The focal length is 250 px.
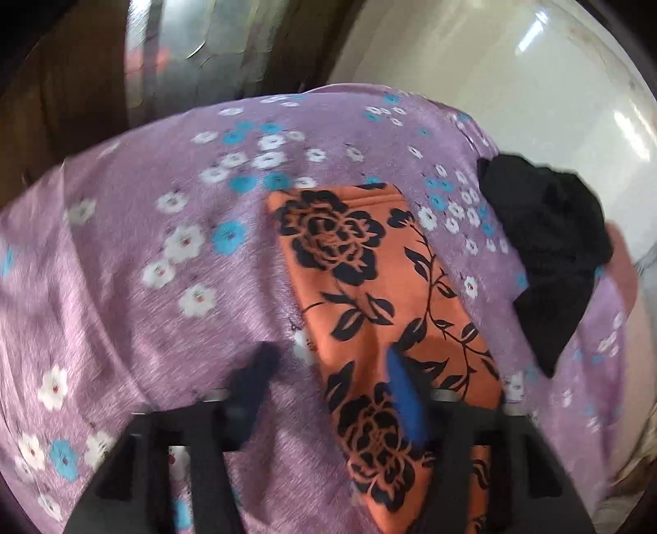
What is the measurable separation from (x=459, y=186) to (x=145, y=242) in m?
0.318

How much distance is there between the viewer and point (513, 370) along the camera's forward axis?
172 millimetres

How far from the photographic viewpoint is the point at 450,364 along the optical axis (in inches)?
5.61

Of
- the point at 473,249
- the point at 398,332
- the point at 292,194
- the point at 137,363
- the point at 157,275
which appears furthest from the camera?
the point at 473,249

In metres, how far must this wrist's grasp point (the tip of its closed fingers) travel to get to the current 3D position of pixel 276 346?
0.028

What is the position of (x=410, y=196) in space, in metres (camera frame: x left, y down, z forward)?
(-0.078, -0.081, 0.218)

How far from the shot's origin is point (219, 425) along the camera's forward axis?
6.6 cm

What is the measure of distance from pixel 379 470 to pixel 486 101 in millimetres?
748

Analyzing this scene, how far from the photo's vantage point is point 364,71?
59.6 centimetres

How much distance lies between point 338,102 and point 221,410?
346 mm

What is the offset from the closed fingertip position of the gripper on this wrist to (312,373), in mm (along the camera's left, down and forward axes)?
(7, 10, -13)

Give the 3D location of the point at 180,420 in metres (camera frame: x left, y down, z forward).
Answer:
(0.047, 0.044, 0.061)

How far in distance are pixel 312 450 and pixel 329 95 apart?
37.7cm

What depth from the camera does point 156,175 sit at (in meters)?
0.135

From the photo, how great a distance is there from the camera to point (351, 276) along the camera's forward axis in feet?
0.487

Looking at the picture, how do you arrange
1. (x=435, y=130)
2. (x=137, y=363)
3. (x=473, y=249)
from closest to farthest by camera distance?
1. (x=137, y=363)
2. (x=473, y=249)
3. (x=435, y=130)

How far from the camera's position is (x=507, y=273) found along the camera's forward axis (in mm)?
225

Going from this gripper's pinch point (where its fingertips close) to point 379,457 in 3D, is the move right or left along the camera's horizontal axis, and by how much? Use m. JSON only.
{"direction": "right", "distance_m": 0.026}

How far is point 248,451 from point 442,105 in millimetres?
605

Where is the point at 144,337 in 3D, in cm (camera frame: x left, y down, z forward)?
(8.6, 2.6, 9.4)

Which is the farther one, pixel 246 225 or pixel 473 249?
pixel 473 249

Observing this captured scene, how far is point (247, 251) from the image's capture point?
0.136 meters

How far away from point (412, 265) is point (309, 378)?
4.04 inches

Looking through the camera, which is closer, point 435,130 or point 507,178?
point 507,178

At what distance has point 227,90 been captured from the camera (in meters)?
0.472

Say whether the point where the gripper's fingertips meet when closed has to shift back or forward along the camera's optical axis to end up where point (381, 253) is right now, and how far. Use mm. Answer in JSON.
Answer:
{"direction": "forward", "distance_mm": 34}

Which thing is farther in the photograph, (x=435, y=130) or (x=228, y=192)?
(x=435, y=130)
